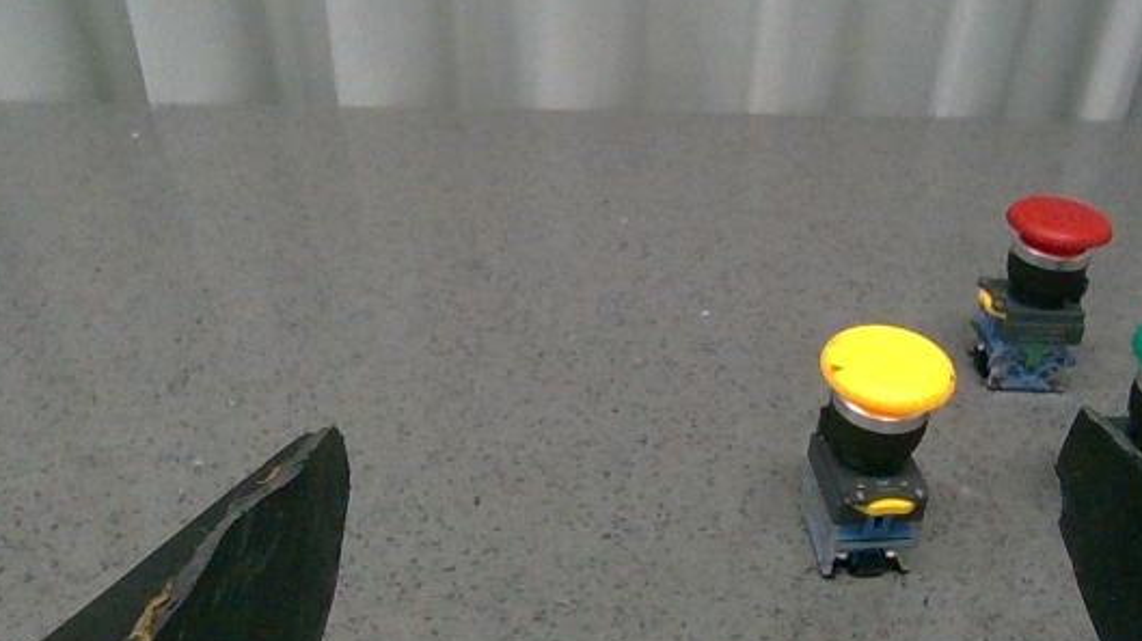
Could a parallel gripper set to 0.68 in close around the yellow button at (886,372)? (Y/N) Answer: N
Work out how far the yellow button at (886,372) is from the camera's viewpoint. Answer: roughly 25.4 cm
